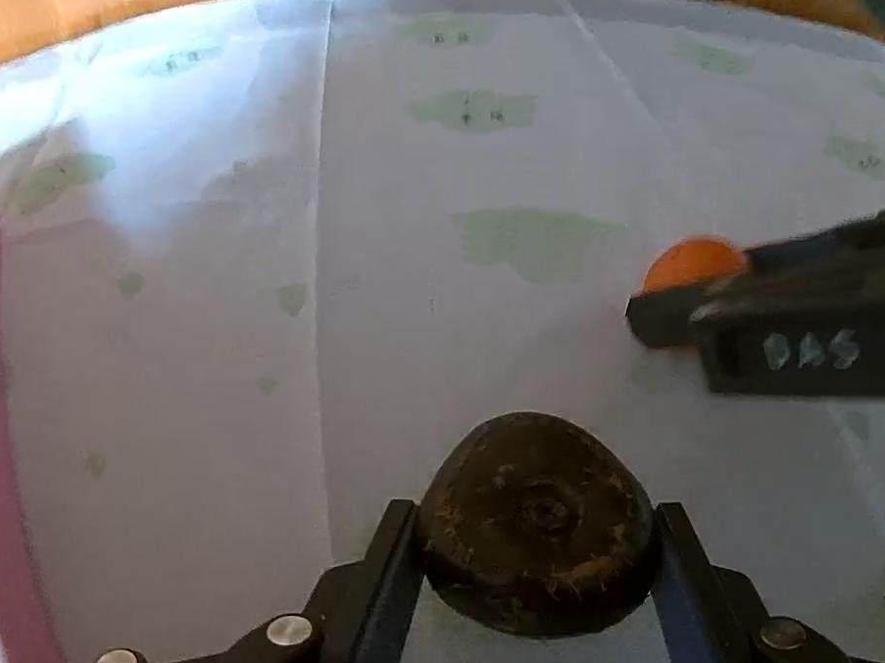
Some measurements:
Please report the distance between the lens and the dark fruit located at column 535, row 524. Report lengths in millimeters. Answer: 106 mm
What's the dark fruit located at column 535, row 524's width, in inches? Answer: 1.8 in
